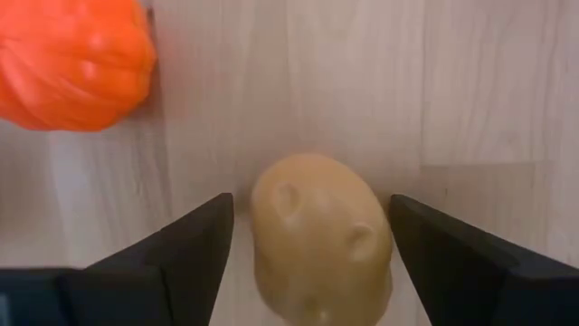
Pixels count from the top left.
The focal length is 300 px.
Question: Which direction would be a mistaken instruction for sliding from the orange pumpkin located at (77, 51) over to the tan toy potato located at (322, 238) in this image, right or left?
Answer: Left.

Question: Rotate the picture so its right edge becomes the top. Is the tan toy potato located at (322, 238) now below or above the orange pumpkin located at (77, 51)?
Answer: Above.

